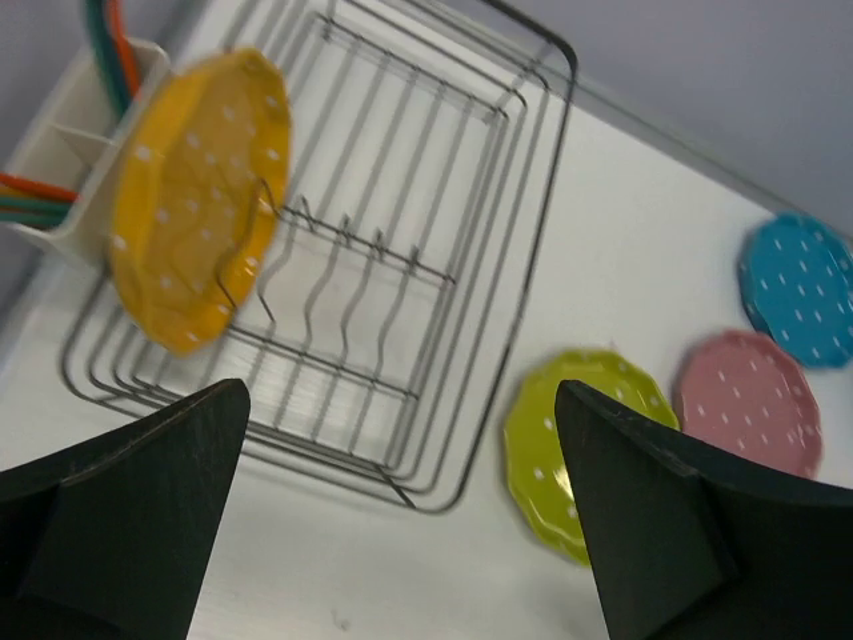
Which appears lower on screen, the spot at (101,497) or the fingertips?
The spot at (101,497)

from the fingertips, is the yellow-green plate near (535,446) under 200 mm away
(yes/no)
No

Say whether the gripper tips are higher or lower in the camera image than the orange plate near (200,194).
Lower

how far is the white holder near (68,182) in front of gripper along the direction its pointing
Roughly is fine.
170 mm

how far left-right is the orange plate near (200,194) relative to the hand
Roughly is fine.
Left: 128 mm

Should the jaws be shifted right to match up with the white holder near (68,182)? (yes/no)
No

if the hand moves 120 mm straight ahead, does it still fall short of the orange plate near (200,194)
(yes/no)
Yes

